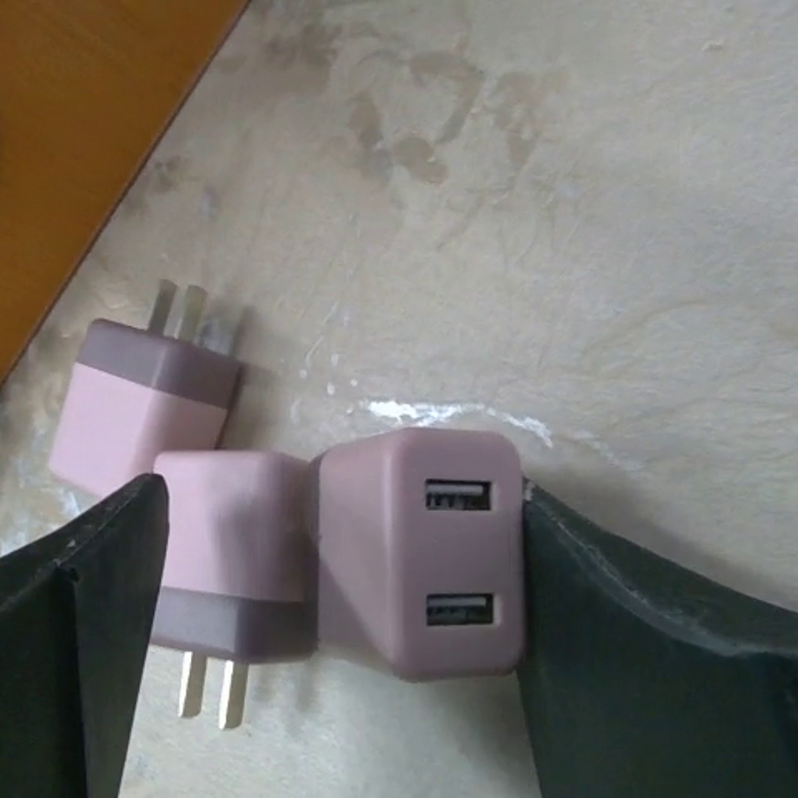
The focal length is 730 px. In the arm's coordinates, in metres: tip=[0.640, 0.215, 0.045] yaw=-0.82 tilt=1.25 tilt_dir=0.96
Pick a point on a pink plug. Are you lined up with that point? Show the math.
Pink plug: at (419, 489)
Spot straight below the gripper: (329, 484)
Gap right in the picture ≈ 0.029 m
Gap up in the picture ≈ -0.007 m
Picture right, in the arm's axes = (cos(yaw), sin(yaw)) = (cos(-0.82), sin(-0.82)) = (0.682, -0.731)
Picture up, in the arm's axes = (-sin(yaw), cos(yaw)) = (0.731, 0.682)
Move = gap right * picture right + gap up * picture up = 0.029 * (0.682, -0.731) + (-0.007) * (0.731, 0.682) = (0.015, -0.026) m
Target = tip + move = (0.640, 0.215) + (0.015, -0.026) = (0.655, 0.189) m
Length of the move = sqrt(0.015^2 + (-0.026)^2) = 0.030 m
Lined up (within 0.02 m)? 0.030 >= 0.02, so no
